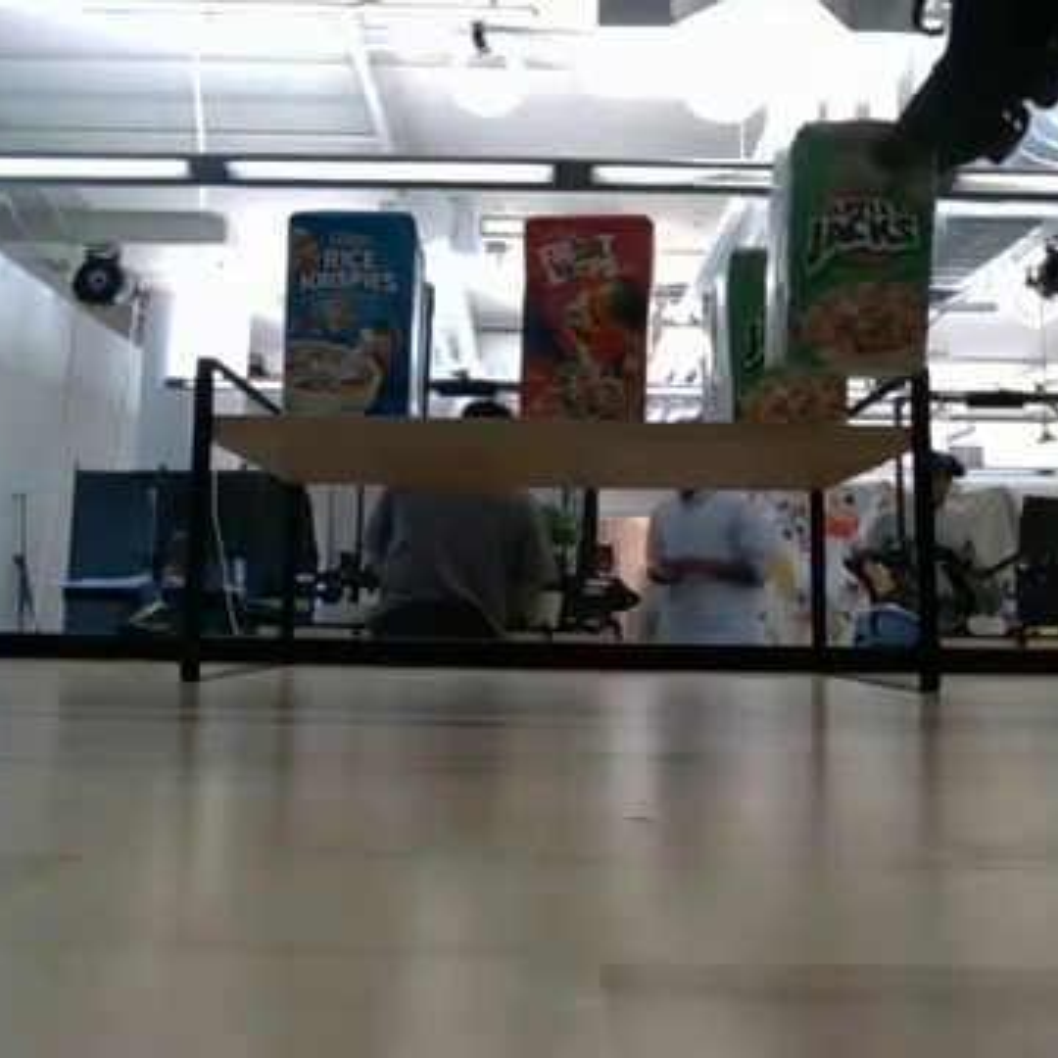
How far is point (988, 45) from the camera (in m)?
0.453
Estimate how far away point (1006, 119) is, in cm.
54.8
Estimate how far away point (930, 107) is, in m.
0.471
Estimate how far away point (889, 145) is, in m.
0.482
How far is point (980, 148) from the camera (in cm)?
51.1
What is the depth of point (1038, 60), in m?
0.438
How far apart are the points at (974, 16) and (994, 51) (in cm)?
2.0
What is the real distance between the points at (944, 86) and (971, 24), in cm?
2.8
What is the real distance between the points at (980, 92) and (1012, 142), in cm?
9.5
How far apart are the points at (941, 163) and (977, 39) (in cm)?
6.7
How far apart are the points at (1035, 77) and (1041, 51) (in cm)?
1.1
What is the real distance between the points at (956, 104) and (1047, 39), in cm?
4.4
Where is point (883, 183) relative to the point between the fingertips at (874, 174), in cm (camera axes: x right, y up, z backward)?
0.9, 0.0, -1.3
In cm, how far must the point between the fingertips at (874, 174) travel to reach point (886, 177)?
1.7
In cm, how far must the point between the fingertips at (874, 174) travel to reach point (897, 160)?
2.3
